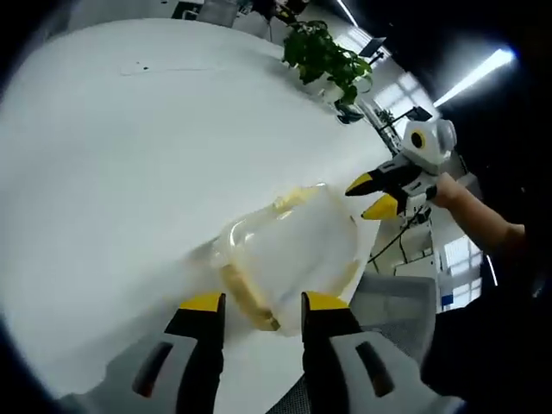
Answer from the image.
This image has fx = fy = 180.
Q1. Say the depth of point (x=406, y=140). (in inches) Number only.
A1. 8.6

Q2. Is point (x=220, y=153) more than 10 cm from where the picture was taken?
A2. yep

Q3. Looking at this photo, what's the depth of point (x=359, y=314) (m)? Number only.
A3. 0.279

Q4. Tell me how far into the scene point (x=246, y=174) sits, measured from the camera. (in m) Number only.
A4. 0.253

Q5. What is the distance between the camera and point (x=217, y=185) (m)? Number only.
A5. 0.218

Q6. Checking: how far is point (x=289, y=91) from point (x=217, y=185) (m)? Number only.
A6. 0.455

